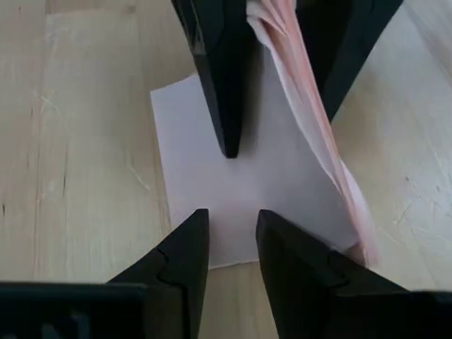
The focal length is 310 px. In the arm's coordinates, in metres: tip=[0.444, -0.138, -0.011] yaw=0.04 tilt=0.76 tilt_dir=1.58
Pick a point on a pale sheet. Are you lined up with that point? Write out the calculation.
Pale sheet: pixel (251, 188)
Where the gripper would land if lowered straight down: (226, 225)
Error right in the picture ≈ 0.007 m
Error up in the picture ≈ 0.011 m
Picture right, in the arm's axes = (cos(yaw), sin(yaw)) = (cos(0.04), sin(0.04)) = (0.999, 0.040)
Picture up, in the arm's axes = (-sin(yaw), cos(yaw)) = (-0.040, 0.999)
Move = error right × picture right + error up × picture up = 0.007 × (0.999, 0.040) + 0.011 × (-0.040, 0.999) = (0.007, 0.011) m
New position = tip + move = (0.444, -0.138) + (0.007, 0.011) = (0.451, -0.127) m
Distance to move = √(0.007² + 0.011²) = 0.013 m
Lined up (within 0.02 m)? 0.013 < 0.02, so yes
